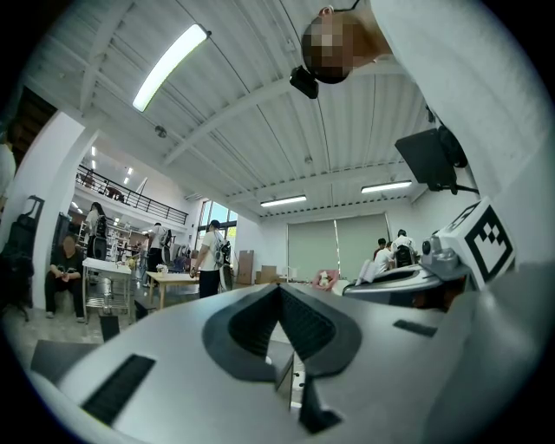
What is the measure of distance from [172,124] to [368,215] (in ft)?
14.960

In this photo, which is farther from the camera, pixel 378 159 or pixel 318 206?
pixel 318 206

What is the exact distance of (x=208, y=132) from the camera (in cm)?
146.0

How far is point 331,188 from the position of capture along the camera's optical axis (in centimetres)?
265.4

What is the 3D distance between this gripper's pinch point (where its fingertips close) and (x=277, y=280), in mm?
3514

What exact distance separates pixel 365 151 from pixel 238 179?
2.438 m

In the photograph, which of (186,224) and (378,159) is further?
(186,224)

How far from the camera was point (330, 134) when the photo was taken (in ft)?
4.926

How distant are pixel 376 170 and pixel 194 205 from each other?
16.766 ft

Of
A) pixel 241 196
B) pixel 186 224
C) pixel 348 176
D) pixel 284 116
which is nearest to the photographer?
pixel 284 116

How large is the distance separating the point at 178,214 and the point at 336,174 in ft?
15.068

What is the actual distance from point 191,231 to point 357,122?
4853 millimetres

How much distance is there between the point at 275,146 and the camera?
1814mm

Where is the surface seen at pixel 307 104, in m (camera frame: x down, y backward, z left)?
(-1.309, -1.158, -0.323)

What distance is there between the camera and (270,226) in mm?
3983

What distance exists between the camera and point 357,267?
284.7cm

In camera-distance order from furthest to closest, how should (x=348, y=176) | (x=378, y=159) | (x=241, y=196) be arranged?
(x=241, y=196) > (x=348, y=176) > (x=378, y=159)

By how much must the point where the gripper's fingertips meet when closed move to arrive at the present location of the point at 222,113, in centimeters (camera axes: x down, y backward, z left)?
(-138.6, -115.5, 69.7)

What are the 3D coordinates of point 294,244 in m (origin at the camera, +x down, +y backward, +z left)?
(0.637, -3.580, -0.442)

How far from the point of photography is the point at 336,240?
127.55 inches

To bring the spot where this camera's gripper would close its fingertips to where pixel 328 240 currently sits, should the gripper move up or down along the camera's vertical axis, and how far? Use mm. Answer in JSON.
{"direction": "down", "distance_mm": 460}

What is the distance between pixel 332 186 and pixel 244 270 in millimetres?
3298

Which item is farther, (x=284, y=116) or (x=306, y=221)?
(x=306, y=221)

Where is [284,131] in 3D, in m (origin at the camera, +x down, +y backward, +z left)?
(-1.210, -1.555, -0.074)

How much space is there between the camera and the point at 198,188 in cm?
257.8

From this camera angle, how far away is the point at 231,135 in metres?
1.657

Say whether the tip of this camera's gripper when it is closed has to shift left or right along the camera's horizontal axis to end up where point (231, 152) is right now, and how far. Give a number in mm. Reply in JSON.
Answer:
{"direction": "left", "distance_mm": 787}
